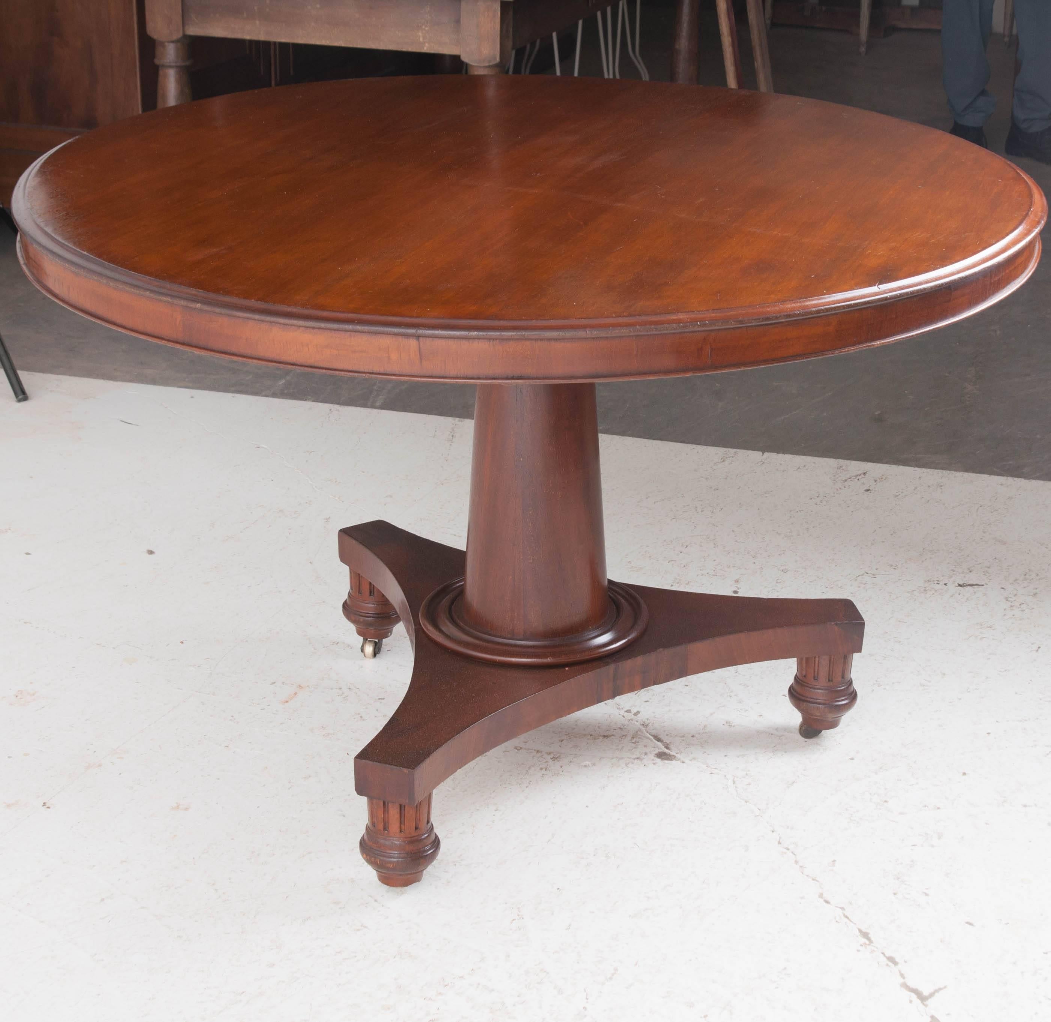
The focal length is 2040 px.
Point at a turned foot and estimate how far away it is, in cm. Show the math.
Position in the image: (399, 841)
Endpoints: (399, 802), (399, 887)
Span in the image = 887 - 802 = 85 px
Actual span ≈ 10.3 cm
Depth = focal length × actual span / span in the image = 2040 × 10.3 / 85 = 247.2 cm
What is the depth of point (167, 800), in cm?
268.8
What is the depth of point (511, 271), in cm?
222.0
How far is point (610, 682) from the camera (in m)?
2.72
